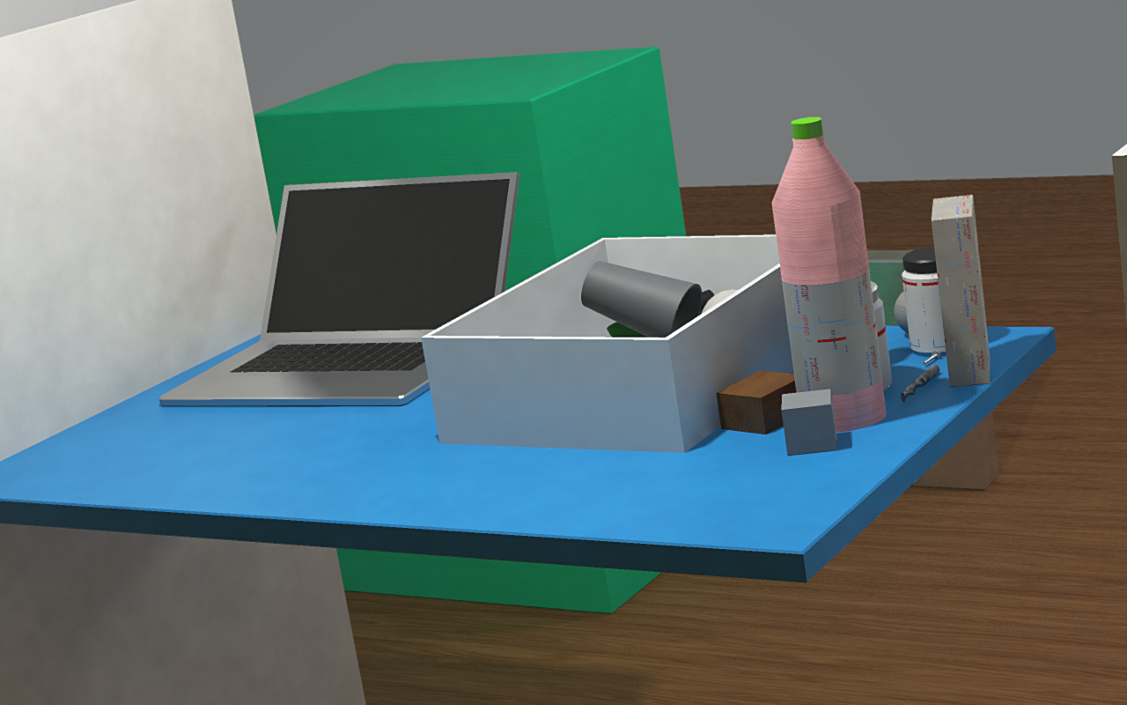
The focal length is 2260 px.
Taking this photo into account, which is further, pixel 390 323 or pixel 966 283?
pixel 390 323

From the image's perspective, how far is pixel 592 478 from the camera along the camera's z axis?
2.25m

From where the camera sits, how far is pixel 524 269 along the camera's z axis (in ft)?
13.24

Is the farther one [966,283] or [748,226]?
[748,226]

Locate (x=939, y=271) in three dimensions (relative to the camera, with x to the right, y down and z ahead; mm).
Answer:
(386, -83, 2328)

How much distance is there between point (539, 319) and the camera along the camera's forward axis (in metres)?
2.60

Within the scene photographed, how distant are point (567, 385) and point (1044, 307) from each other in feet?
11.66

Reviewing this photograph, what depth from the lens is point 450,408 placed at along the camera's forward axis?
242.3cm

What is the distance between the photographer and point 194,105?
2.92m

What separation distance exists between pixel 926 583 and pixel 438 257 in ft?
5.14

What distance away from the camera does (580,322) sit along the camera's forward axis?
2.68m

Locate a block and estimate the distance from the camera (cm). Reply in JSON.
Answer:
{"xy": [755, 402], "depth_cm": 230.2}

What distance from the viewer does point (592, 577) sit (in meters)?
4.17

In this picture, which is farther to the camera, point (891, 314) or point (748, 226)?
point (748, 226)

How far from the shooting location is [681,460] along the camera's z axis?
2.27 metres

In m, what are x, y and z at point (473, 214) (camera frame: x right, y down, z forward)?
(-0.114, -0.174, 2.862)

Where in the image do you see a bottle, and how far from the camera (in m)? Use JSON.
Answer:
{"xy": [828, 280], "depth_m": 2.235}

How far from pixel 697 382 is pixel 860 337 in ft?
0.57

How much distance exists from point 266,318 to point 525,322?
516 mm
